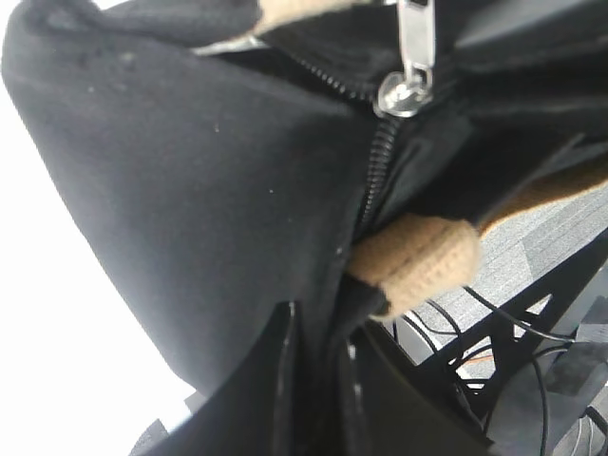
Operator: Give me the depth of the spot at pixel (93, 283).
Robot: It's 28.4 centimetres away.
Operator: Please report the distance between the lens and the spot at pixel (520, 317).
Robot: About 48.4 centimetres.
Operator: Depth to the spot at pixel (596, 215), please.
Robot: Roughly 155.9 centimetres.
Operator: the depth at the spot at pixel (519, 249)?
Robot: Roughly 143.5 centimetres.
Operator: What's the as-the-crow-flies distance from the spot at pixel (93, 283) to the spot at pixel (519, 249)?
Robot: It's about 139.4 centimetres.
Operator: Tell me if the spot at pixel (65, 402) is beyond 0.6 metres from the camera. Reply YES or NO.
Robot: NO
